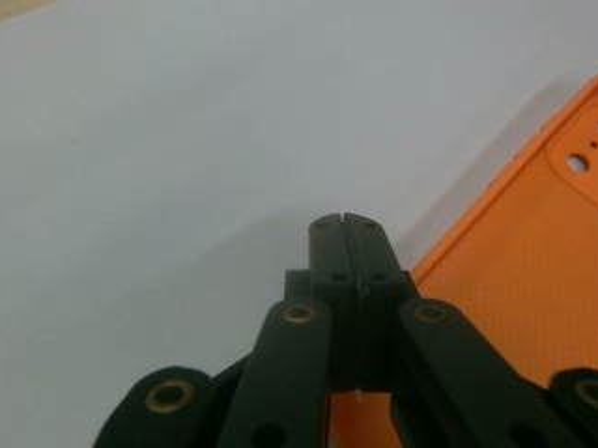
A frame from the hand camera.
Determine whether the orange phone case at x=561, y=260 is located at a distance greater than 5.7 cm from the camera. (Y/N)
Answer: Y
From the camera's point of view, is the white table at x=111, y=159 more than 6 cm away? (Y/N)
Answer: Y
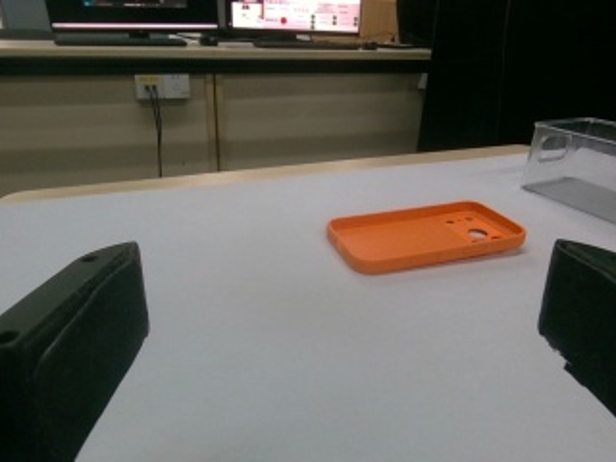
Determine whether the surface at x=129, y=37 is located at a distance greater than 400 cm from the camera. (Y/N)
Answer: N
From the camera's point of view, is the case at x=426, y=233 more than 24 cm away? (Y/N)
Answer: Y
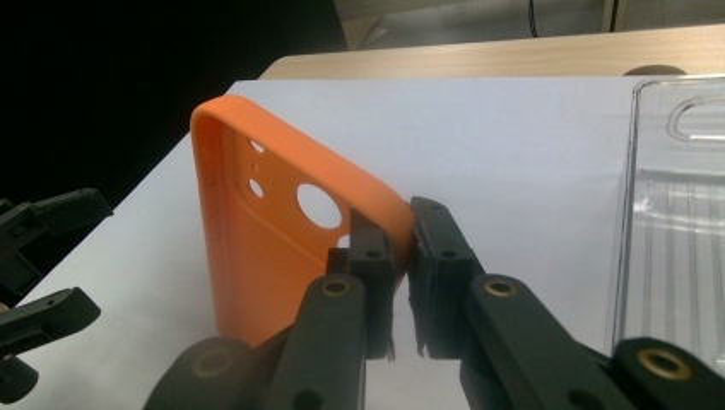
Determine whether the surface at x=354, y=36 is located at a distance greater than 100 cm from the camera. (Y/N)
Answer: Y
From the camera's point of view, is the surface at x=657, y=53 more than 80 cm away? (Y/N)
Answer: N
